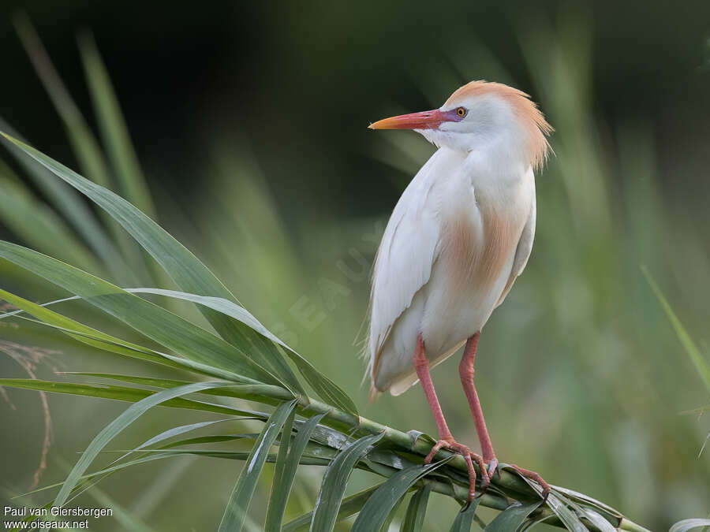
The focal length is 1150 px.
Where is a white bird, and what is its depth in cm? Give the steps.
Location: (457, 245)
Edge pixels: (428, 459), (488, 84)
Size in the image = √((488 − 428)² + (459 − 84)²) = 380 px
Physical size ≈ 31.0 cm
Distance = focal length × physical size ÷ size in the image = 1150 × 31.0 ÷ 380 = 93.8 cm
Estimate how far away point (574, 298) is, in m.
1.123
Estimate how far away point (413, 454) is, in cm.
71.7
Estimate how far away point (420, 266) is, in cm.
94.5
